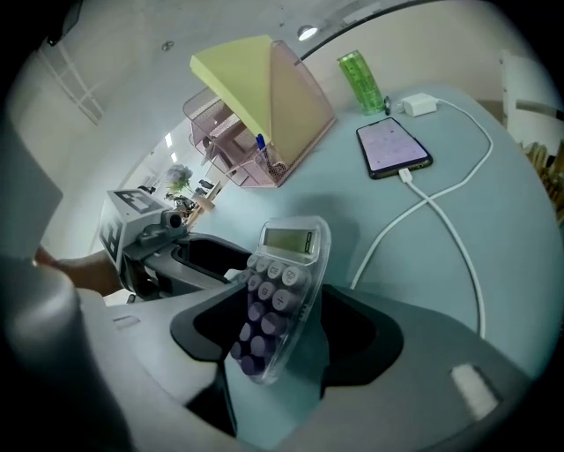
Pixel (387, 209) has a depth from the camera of 4.2 in.
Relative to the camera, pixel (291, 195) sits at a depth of 9.2 in.
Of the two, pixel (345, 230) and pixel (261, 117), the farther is pixel (261, 117).
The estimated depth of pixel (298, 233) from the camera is 4.5 in.
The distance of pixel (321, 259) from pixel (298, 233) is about 1.2 in.
